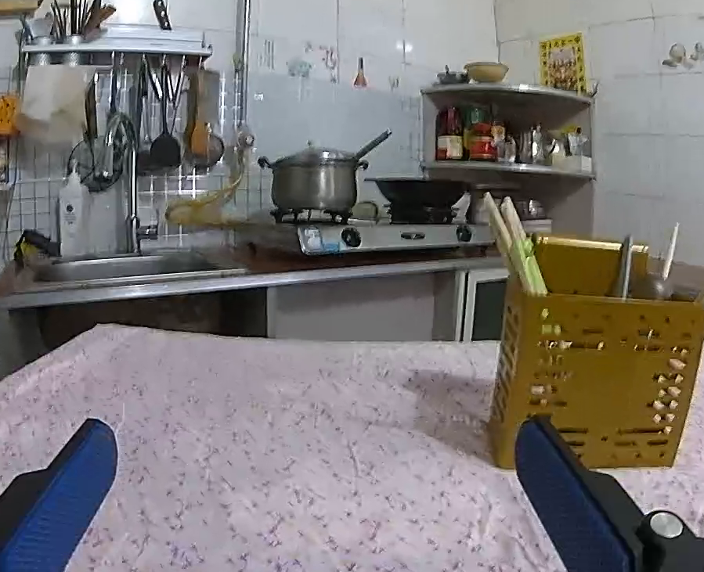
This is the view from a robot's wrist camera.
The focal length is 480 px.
Operator: If I'm looking through this camera, how far away is the yellow slotted utensil holder at (600, 381) in inches? No need to be exact. Return JSON.
Robot: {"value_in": 12}
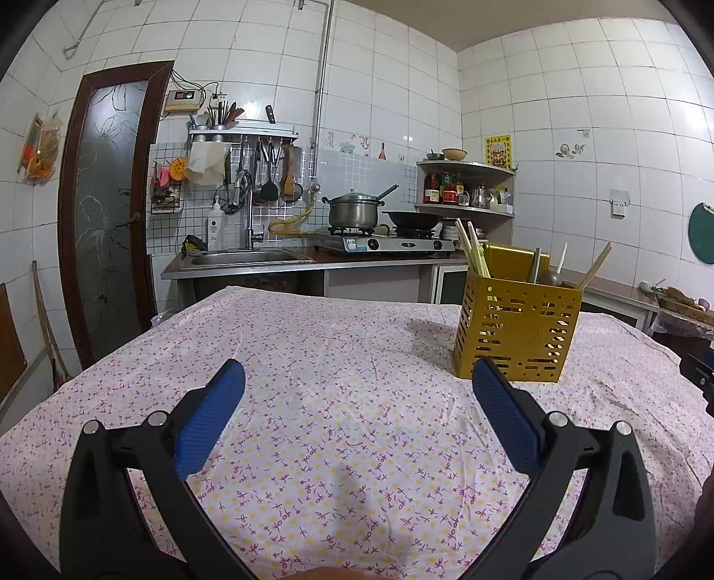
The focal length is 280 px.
Operator: If I'm looking through this camera, how far away is the yellow perforated utensil holder at (518, 330) in inches? No need to be exact. Return JSON.
Robot: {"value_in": 12}
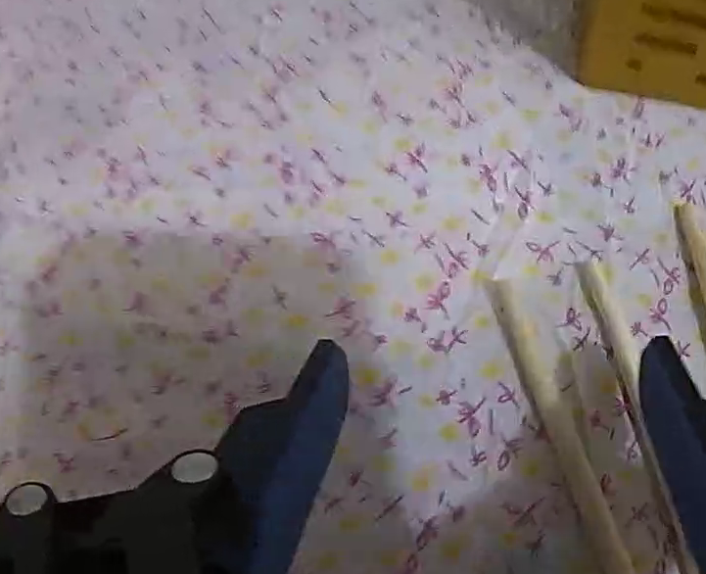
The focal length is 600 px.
Operator: If I'm looking through this camera, how far away is the pale chopstick at (570, 441) in inches? No need to be exact. Return JSON.
Robot: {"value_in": 5}
